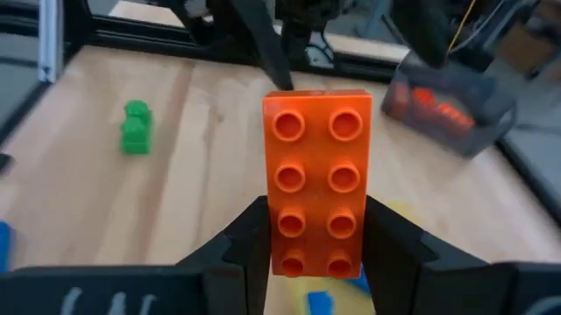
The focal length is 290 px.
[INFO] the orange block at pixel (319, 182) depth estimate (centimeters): 8.9
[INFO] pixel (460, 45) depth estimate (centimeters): 247.3
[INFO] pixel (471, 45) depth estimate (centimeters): 249.7
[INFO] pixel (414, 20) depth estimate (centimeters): 14.6
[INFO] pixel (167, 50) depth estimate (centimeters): 48.7
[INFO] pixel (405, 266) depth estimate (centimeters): 6.5
